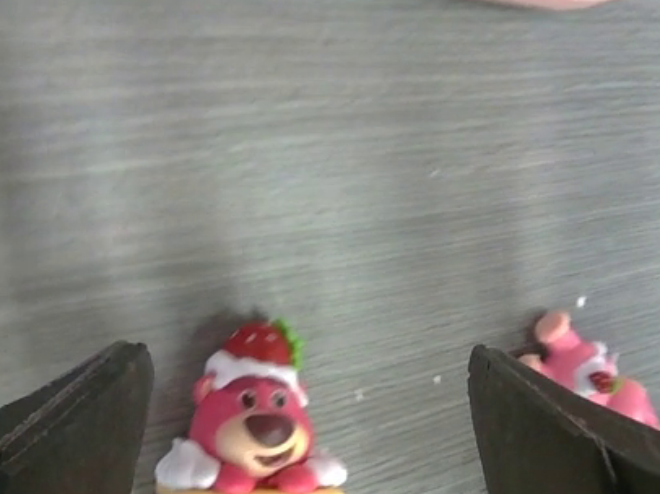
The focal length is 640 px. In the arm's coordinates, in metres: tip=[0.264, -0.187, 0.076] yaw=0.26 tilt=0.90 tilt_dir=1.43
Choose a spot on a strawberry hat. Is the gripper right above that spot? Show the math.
Strawberry hat: pixel (264, 348)
Spot straight below the gripper: (234, 328)
Error right in the image ≈ 0.007 m
Error up in the image ≈ -0.006 m
Image right, in the arm's axes = (cos(yaw), sin(yaw)) = (cos(0.26), sin(0.26)) = (0.966, 0.257)
Image up, in the arm's axes = (-sin(yaw), cos(yaw)) = (-0.257, 0.966)
Move = error right × image right + error up × image up = 0.007 × (0.966, 0.257) + (-0.006) × (-0.257, 0.966) = (0.008, -0.004) m
New position = tip + move = (0.264, -0.187) + (0.008, -0.004) = (0.272, -0.191) m
Length of the move = √(0.008² + (-0.004)²) = 0.009 m
Lined up (within 0.02 m)? 0.009 < 0.02, so yes
